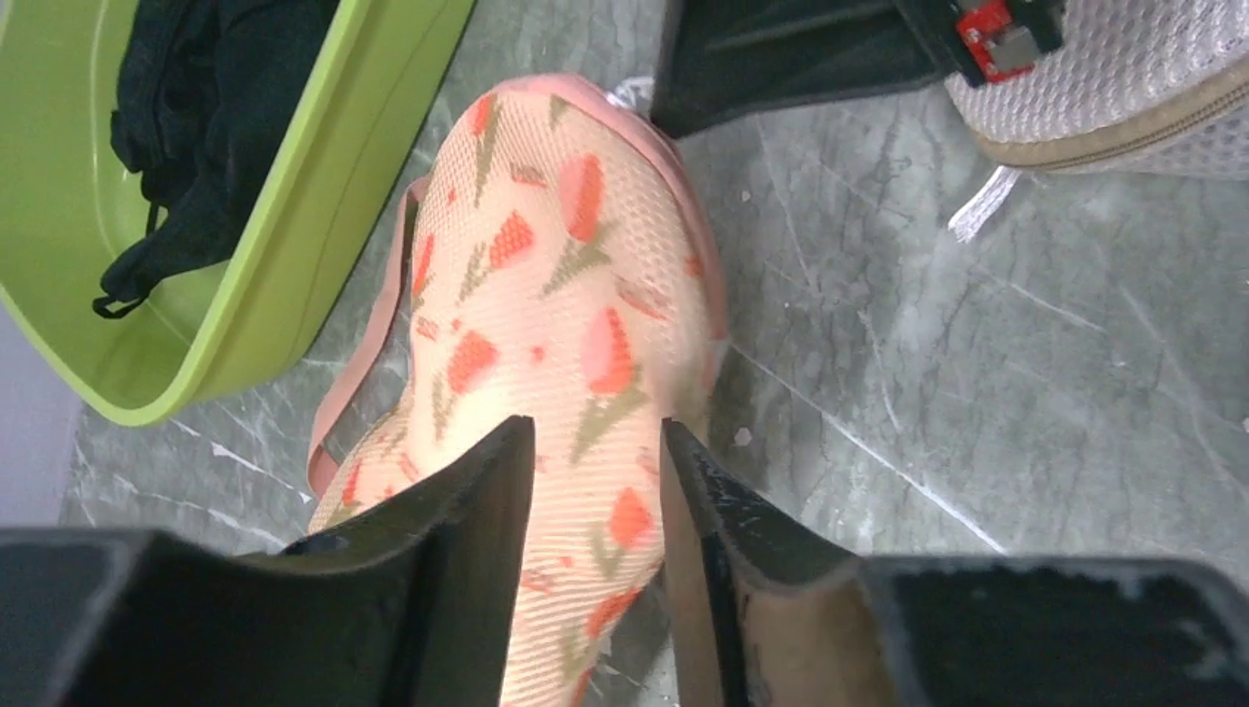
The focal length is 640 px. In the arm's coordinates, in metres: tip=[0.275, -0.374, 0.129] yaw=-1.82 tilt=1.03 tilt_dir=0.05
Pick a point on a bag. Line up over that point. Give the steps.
Bag: pixel (576, 280)
Spot straight below the gripper: (738, 420)
Gap right in the image ~ -0.028 m
Gap up in the image ~ 0.045 m
Image right, in the arm's axes = (cos(yaw), sin(yaw)) = (cos(-1.82), sin(-1.82)) = (-0.247, -0.969)
Image up, in the arm's axes = (-sin(yaw), cos(yaw)) = (0.969, -0.247)
Move = gap right * image right + gap up * image up = -0.028 * (-0.247, -0.969) + 0.045 * (0.969, -0.247) = (0.051, 0.016) m
Goal = tip + move = (0.275, -0.374) + (0.051, 0.016) = (0.326, -0.358) m
Distance to move = sqrt(0.051**2 + 0.016**2) = 0.053 m
Lined up already (within 0.02 m)? 0.053 >= 0.02, so no
